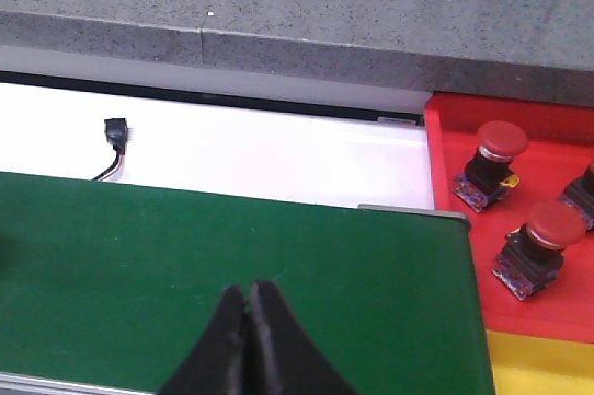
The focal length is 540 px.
gripper advance to level with the yellow tray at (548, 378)	20.5 centimetres.
left or right from the jaws to the yellow tray	Right.
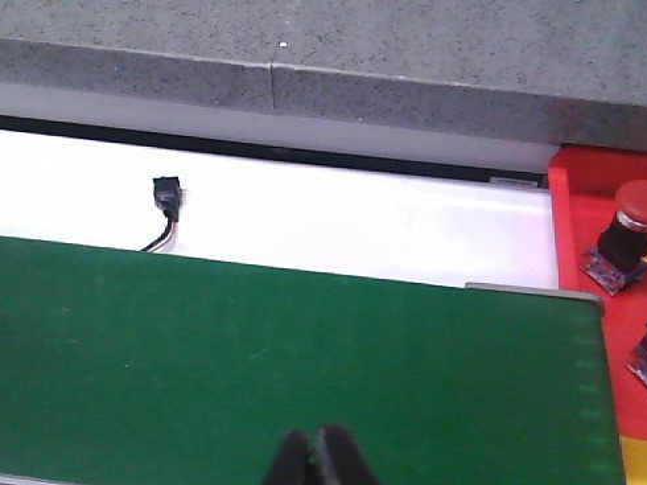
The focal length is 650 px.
gripper advance to level with the red button at (646, 201)	30.9 centimetres.
left or right from the jaws to the red button at (646, 201)	Right.
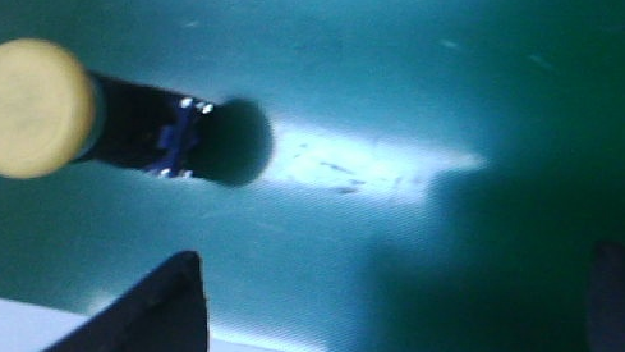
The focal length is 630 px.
gripper advance to level with the yellow button at (41, 90)	5.3 centimetres.
left or right from the jaws to the yellow button at (41, 90)	Left.
